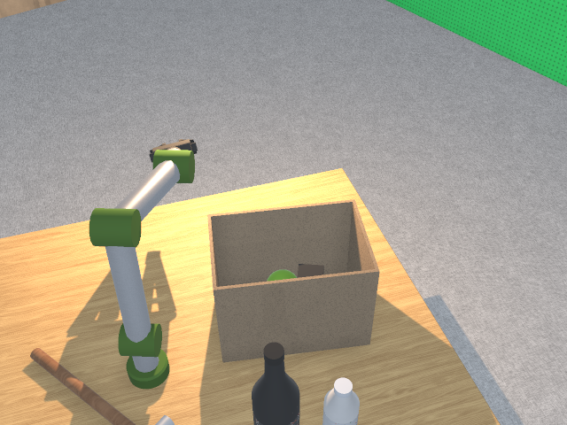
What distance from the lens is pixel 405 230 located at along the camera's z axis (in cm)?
247.1

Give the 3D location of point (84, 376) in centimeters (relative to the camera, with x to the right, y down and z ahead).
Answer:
(-39.2, 32.4, 122.4)

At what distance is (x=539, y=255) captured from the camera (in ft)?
7.75

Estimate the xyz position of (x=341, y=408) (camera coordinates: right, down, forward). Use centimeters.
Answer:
(9.5, 32.0, 102.2)

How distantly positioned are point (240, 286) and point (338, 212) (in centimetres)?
29.1

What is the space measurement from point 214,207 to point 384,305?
0.51 meters

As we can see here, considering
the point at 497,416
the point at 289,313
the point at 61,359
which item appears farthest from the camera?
the point at 497,416

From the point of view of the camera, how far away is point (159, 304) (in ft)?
4.46

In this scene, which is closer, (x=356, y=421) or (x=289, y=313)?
(x=356, y=421)

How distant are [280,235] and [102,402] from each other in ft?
1.55

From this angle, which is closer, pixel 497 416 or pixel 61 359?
pixel 61 359

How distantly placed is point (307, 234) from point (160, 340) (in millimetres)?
370

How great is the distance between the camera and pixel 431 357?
4.101 ft

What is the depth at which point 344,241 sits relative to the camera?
1.34 meters

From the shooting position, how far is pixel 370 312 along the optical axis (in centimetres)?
120.2

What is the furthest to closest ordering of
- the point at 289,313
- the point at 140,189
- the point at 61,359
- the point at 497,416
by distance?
the point at 497,416 > the point at 61,359 > the point at 289,313 > the point at 140,189

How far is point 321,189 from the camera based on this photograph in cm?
163.8

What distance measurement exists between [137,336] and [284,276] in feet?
1.05

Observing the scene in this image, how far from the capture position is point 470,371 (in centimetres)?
199.1

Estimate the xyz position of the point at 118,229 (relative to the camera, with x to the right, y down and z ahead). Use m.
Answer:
(-0.257, 0.027, 0.967)

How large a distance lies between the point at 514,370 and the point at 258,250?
1.11 metres

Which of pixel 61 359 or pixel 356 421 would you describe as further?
pixel 61 359

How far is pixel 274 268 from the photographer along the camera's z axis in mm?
1368
